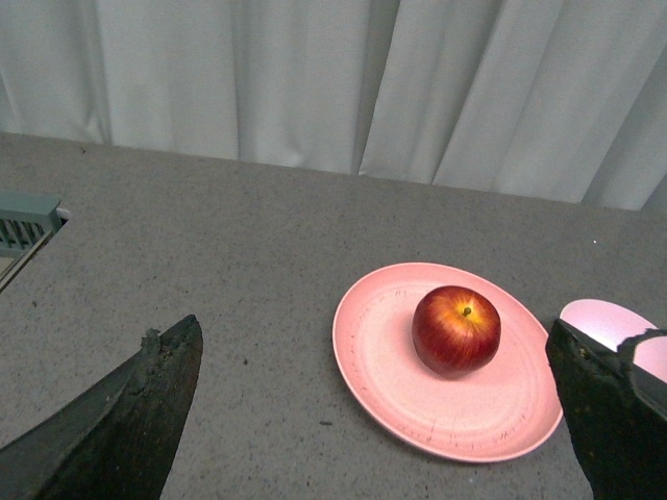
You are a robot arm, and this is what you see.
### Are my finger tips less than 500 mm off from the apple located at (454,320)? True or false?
True.

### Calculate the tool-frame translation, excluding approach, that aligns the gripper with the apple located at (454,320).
Right 97 mm, down 164 mm.

